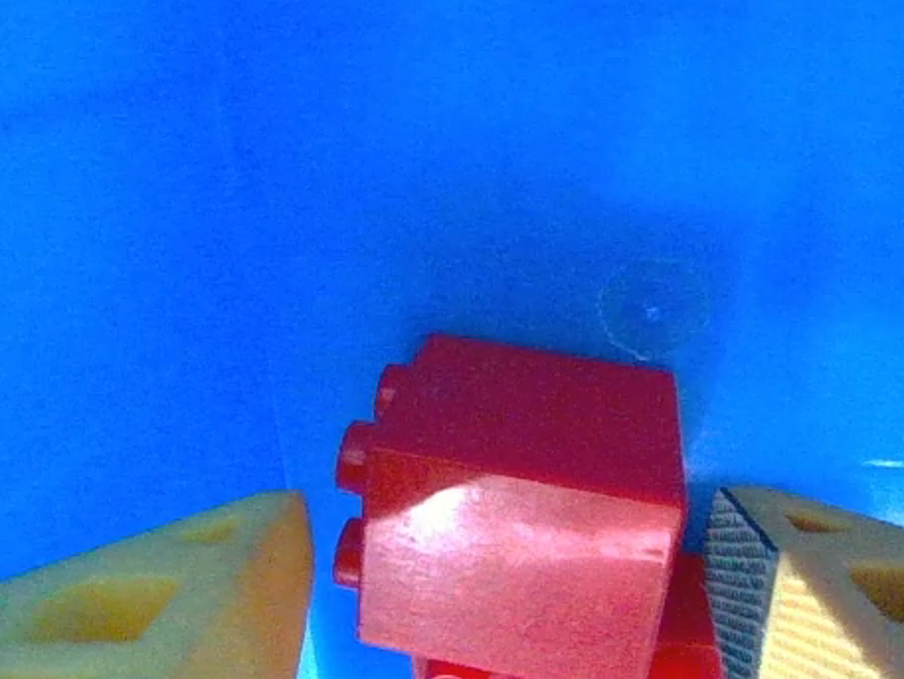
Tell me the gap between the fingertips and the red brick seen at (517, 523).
The red brick seen at (517, 523) is 4 mm away.
